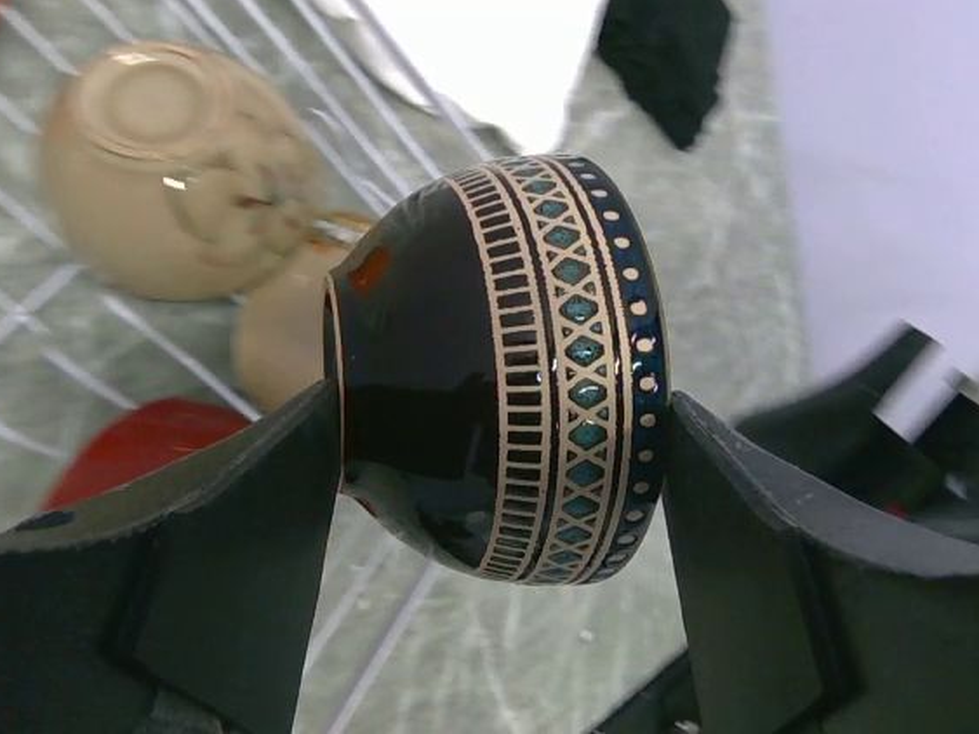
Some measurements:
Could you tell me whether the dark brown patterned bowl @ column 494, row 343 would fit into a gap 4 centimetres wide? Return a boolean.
false
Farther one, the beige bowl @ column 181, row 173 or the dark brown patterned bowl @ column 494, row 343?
the beige bowl
